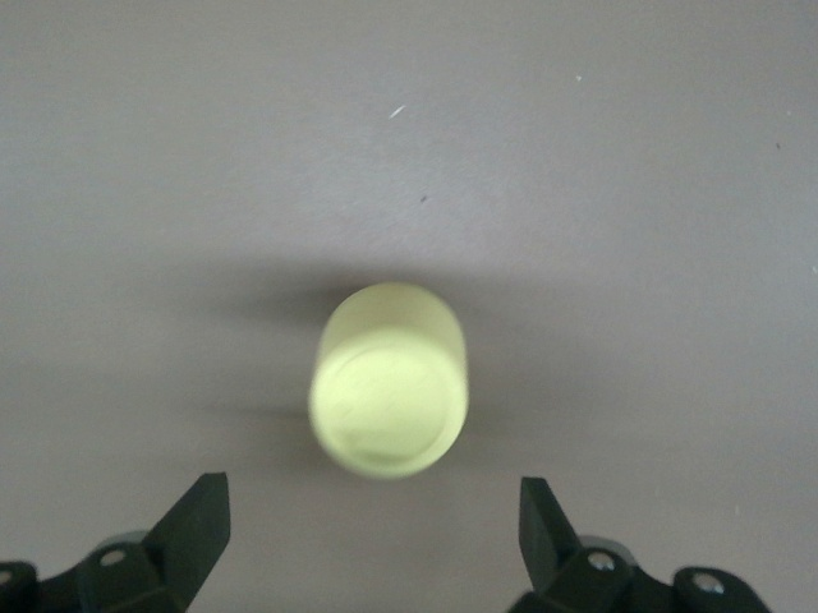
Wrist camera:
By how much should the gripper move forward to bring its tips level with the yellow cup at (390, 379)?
Estimated 1.9 centimetres.
